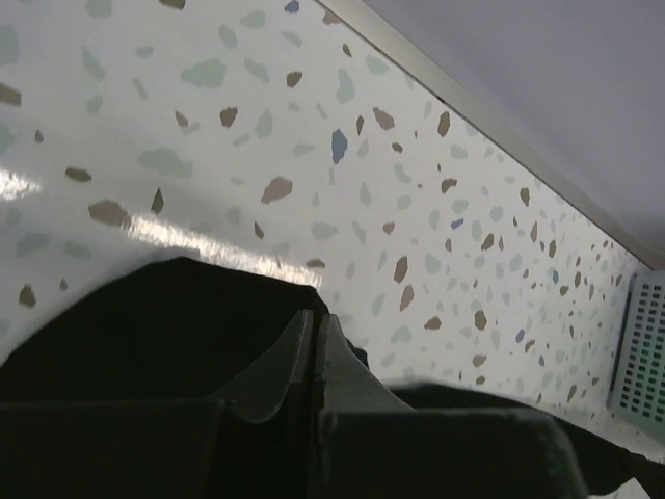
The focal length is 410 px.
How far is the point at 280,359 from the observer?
97 mm

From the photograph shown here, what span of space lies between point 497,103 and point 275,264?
0.778 feet

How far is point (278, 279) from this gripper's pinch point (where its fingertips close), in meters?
0.105

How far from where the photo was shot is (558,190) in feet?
1.385

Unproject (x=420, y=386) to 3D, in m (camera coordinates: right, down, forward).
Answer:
(0.066, 0.109, 0.330)

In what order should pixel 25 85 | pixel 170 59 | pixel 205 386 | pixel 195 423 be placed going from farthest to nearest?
pixel 205 386 → pixel 170 59 → pixel 25 85 → pixel 195 423

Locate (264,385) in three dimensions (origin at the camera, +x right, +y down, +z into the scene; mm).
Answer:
(-15, 27, 82)

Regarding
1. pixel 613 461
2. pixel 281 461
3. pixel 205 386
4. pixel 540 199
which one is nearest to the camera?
pixel 281 461

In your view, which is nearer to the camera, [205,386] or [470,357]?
[205,386]

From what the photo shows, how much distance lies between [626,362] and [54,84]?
64.7 cm

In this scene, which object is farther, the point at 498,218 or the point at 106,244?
the point at 498,218

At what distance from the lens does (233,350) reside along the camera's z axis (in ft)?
0.780

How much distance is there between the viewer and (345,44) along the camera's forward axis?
0.853 feet

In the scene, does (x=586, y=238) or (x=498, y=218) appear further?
(x=586, y=238)

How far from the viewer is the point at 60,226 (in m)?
0.184

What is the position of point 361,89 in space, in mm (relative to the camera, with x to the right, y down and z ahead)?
(15, -109, 270)

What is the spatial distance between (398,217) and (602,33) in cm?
16.7

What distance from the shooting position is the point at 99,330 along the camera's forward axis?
0.647 feet

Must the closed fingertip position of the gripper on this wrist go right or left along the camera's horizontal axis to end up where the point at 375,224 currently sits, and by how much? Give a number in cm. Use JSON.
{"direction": "right", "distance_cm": 3.4}

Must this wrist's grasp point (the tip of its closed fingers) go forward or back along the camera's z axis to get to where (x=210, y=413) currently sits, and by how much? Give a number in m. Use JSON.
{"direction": "back", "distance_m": 0.112}

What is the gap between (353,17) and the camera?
0.862 feet

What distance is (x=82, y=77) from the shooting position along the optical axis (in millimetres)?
184

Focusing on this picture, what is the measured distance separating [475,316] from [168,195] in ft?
0.898

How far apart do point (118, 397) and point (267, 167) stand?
146mm

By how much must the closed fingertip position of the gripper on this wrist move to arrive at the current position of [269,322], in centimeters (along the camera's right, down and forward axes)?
(-3.5, 1.9, 10.1)

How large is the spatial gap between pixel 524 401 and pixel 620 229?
10.41 inches

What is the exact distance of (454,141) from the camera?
0.325 m
